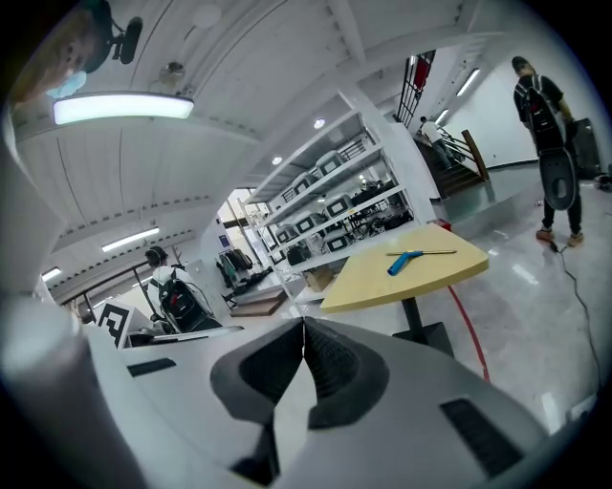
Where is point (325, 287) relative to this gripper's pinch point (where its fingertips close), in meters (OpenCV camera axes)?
(0.298, 0.539, 1.926)

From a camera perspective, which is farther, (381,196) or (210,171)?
(210,171)

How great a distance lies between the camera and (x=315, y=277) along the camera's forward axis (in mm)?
1969

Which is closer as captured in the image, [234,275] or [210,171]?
[210,171]

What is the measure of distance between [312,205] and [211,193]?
2.489m

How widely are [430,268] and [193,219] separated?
4.596 metres

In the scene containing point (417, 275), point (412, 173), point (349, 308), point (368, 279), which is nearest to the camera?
point (417, 275)

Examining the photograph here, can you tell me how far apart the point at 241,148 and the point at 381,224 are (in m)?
2.622

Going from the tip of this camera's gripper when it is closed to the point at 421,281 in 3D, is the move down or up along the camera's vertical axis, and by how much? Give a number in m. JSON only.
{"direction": "down", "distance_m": 0.051}

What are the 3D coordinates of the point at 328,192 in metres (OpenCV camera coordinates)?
(0.346, -0.826, 2.082)

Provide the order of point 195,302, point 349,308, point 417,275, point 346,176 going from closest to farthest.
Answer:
1. point 417,275
2. point 349,308
3. point 195,302
4. point 346,176

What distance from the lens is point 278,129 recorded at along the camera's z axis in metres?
1.929

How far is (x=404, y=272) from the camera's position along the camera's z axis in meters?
0.460

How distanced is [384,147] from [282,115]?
177.6 cm

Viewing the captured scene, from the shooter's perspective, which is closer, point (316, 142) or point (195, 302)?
point (195, 302)

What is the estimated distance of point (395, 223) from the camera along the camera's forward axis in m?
1.474

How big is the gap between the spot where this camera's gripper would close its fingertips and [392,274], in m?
0.504

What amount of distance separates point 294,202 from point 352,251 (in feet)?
2.873

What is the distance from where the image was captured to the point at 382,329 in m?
1.054

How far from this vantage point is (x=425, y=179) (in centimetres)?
256.7

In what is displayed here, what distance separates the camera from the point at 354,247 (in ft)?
5.271

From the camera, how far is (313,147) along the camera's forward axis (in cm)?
147.3

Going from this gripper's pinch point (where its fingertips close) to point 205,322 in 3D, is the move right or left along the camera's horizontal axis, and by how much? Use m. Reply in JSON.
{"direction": "left", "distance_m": 0.828}

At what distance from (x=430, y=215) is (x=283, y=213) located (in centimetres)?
186.6

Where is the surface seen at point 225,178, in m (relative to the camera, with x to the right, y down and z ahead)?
(-1.744, -1.504, 2.729)

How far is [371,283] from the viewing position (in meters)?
0.535

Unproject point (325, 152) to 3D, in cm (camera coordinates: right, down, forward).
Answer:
(27.1, -128.1, 173.3)
